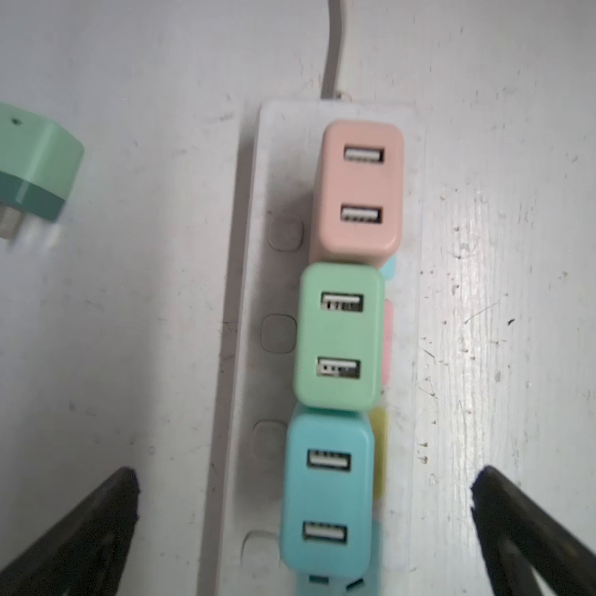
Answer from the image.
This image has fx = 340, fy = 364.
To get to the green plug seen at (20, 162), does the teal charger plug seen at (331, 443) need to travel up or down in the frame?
up
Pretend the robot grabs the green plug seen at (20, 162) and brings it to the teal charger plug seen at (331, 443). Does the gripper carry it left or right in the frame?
right
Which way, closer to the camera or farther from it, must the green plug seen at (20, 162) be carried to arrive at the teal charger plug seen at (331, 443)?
closer
